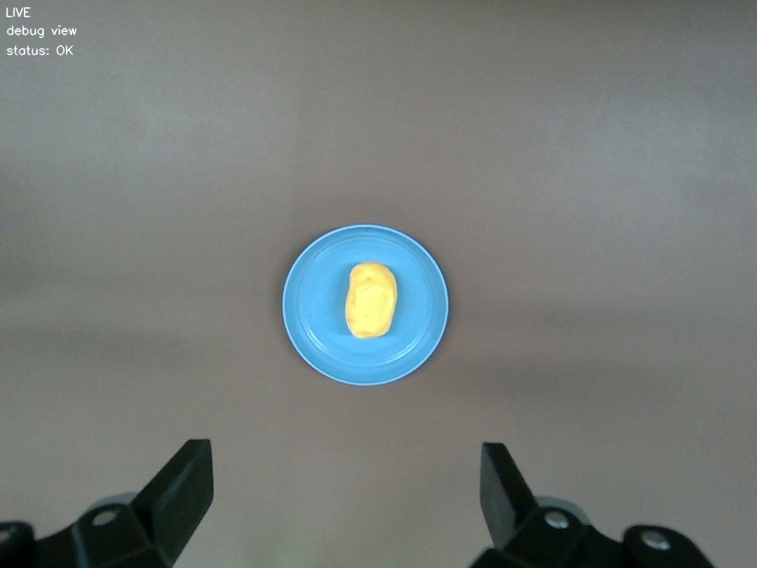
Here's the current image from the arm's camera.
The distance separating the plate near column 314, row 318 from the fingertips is sixteen inches.
